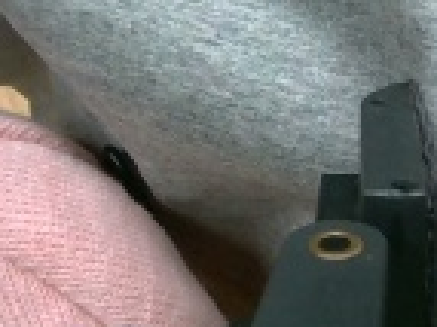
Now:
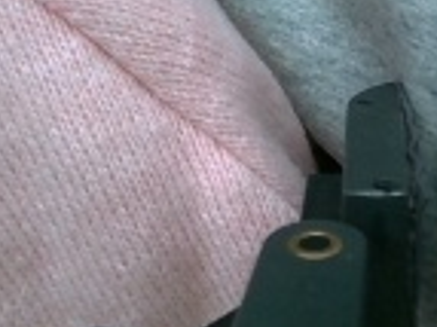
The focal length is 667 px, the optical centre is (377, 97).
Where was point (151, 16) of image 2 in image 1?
[121, 284]
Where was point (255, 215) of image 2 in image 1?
out of view
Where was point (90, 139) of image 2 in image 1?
out of view
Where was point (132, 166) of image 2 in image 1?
out of view
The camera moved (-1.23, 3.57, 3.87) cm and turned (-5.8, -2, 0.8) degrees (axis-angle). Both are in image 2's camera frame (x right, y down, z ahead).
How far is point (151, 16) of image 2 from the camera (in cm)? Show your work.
Match in image 1: (121, 284)
Lens distortion: small
Without the rotation = (121, 284) rotated by (5.8, 2, -0.8) degrees = (155, 214)
Parallax in y = 214 − 16 = 198 px
Pixels from centre = 214 − 97 = 117 px
Depth = (focal length × move down − pixels from centre × move ahead) / parallax = (667 × 3.57 − 117 × 3.87) / 198 = (2381.19 − 452.79) / 198 = 1928.4 / 198 = 9.7 cm
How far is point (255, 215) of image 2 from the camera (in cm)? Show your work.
Match in image 1: out of view, so can't triangulate
Depth ≈ 9.6 cm
